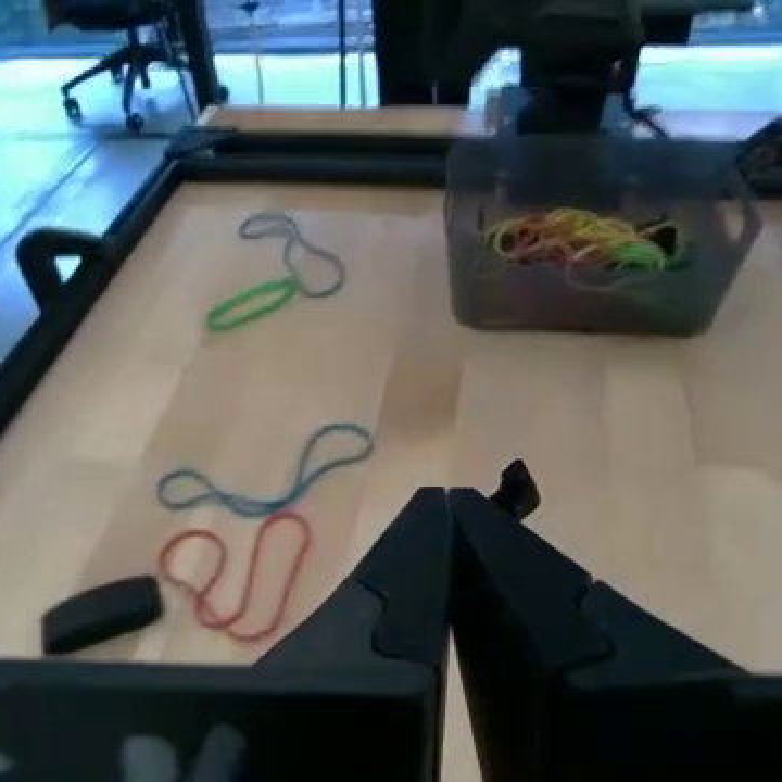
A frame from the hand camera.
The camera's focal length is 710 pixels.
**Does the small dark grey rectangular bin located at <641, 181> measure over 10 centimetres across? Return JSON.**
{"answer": true}

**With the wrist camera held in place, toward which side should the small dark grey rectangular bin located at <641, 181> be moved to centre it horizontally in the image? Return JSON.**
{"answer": "left"}

